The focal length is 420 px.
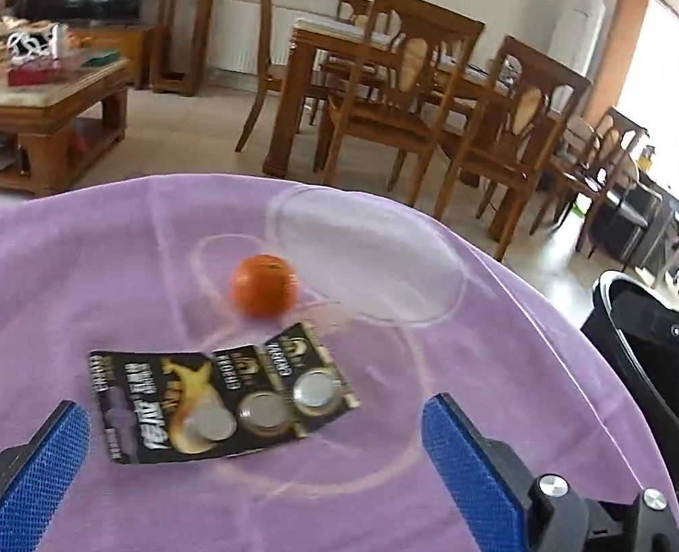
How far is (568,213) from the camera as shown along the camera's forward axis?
115.89 inches

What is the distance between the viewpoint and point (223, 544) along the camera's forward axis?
0.460 feet

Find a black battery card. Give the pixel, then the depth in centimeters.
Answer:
(221,404), 18.9 centimeters

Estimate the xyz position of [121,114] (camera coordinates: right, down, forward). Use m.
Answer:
(-1.103, -0.866, 1.860)

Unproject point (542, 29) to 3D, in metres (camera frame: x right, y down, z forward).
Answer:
(1.954, -2.171, 2.981)

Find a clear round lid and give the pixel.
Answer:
(360, 258)

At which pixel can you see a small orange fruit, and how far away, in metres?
[263,285], 0.227 metres

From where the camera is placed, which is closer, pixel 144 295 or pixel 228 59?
pixel 144 295

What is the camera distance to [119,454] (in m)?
0.152

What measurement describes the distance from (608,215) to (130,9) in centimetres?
387.1

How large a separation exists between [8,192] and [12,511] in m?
1.910

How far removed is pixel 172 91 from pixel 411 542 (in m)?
3.258

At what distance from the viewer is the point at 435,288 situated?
12.11 inches

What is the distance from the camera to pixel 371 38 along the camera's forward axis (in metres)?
1.375

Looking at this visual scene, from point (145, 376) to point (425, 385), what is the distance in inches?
6.17

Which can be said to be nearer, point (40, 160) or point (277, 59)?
point (40, 160)

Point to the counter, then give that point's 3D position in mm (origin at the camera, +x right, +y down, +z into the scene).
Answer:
(198, 546), at (-52, 109, 136)

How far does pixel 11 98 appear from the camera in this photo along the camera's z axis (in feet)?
3.591

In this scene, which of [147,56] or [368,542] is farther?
[147,56]

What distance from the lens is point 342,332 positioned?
25.5 centimetres

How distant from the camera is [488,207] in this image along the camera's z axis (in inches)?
100.41
